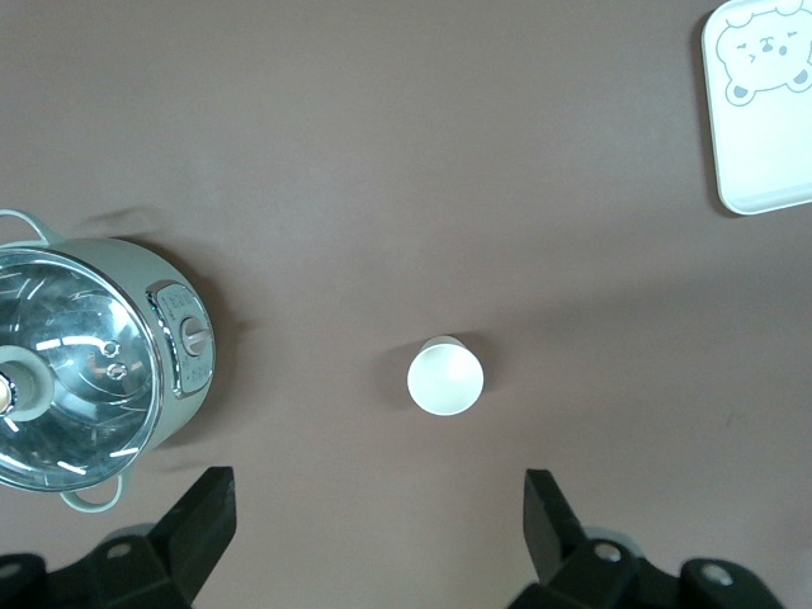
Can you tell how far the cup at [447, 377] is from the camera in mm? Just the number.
503

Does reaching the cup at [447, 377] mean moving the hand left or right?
right

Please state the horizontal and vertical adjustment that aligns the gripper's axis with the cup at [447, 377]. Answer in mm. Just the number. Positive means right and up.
48, -36

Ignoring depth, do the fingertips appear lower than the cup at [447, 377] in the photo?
yes

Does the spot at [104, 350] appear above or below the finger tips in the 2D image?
above

